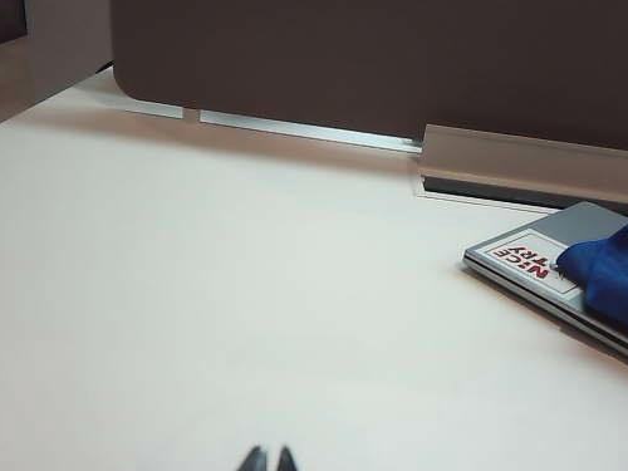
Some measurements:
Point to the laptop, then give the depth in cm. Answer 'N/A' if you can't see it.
580,221, 58.4 cm
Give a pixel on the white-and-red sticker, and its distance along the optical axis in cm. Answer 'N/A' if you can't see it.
530,260, 49.5 cm
